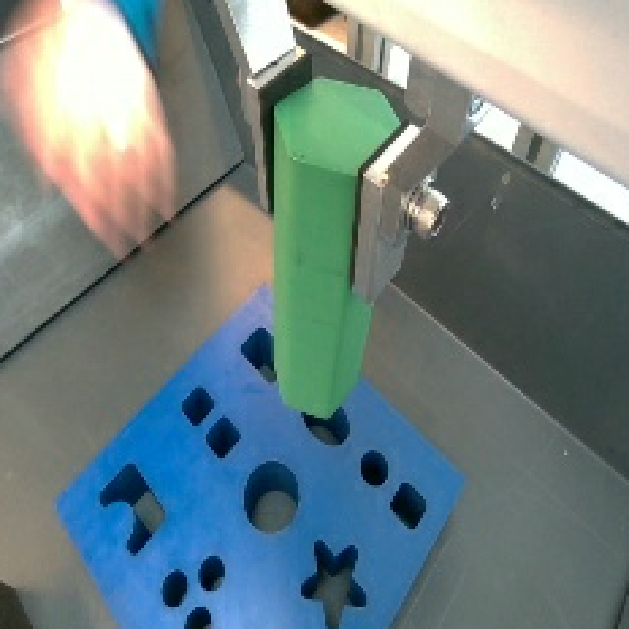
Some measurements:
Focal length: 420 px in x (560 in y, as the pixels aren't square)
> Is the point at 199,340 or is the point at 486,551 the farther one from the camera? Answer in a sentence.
The point at 199,340 is more distant.
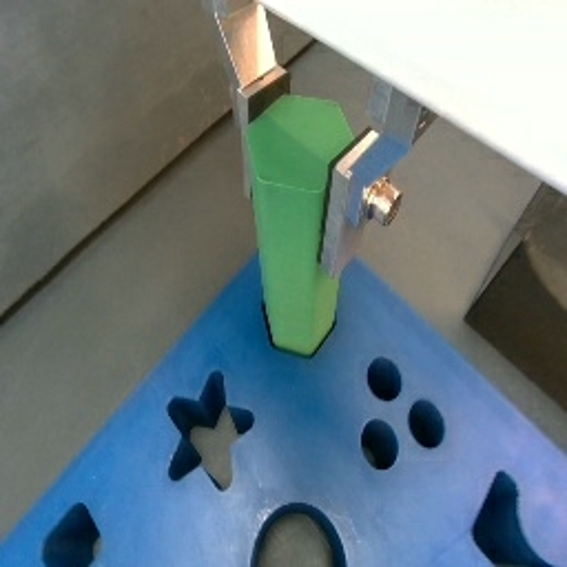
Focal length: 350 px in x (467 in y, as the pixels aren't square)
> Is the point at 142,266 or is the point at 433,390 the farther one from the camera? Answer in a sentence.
The point at 142,266 is more distant.
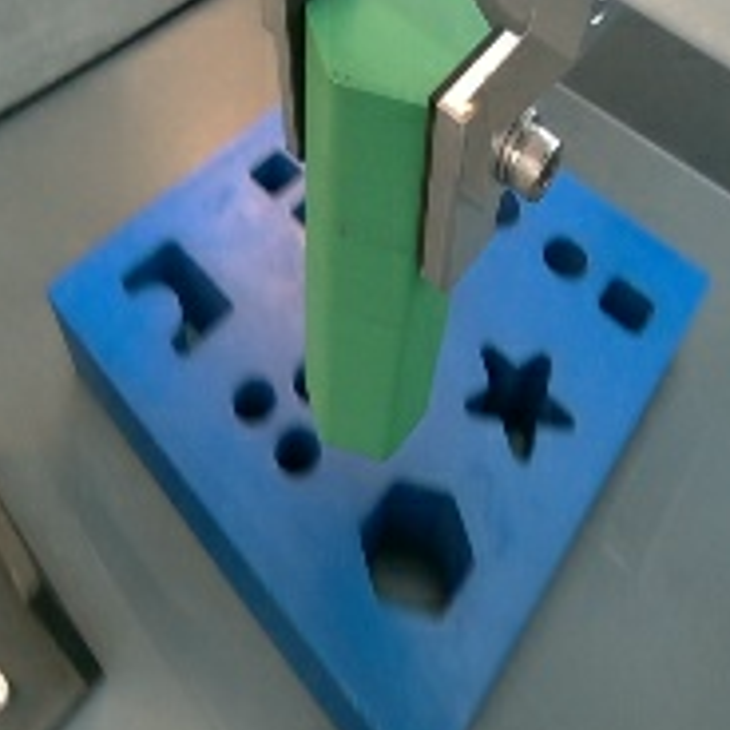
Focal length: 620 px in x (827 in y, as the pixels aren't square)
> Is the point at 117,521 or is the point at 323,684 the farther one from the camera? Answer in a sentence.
The point at 117,521 is more distant.
